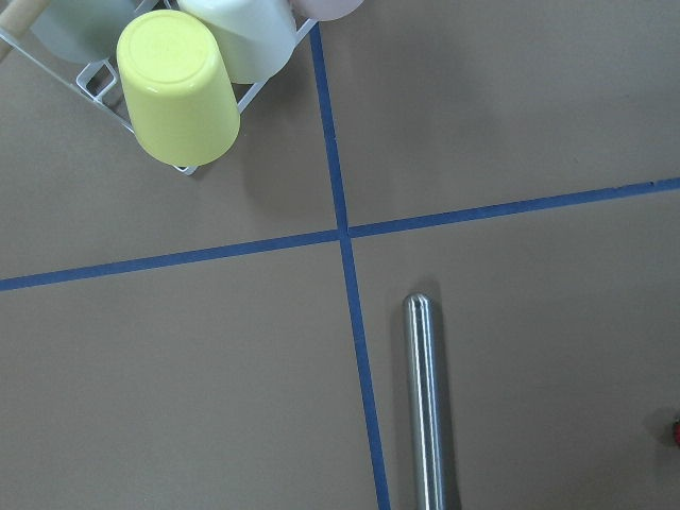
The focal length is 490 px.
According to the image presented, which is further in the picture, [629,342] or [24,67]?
[24,67]

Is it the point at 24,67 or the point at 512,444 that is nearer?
the point at 512,444

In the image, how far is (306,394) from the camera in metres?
0.422

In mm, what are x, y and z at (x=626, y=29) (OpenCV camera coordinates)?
(249, -200, 429)

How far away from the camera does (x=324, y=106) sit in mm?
437

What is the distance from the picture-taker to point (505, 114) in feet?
1.408

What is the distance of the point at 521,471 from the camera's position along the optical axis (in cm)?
41.0

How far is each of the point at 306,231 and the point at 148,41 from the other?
198mm

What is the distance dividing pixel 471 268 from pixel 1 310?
416mm

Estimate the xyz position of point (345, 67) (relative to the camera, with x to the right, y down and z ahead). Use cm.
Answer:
(0.5, -16.9, 43.8)

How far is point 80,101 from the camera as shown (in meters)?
0.448

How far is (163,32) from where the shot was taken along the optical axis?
0.923 feet

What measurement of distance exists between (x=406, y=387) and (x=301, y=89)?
0.275 metres

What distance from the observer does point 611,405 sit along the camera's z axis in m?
0.409

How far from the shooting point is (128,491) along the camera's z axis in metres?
0.425

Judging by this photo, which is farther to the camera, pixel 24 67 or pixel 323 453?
pixel 24 67

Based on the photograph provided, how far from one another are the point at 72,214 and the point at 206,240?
124mm

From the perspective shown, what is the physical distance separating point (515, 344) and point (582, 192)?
0.142 meters

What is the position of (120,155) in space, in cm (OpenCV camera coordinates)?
(-19.7, -9.2, 44.3)

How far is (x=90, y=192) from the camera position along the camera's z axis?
0.442 meters

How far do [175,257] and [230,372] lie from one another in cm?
11.1
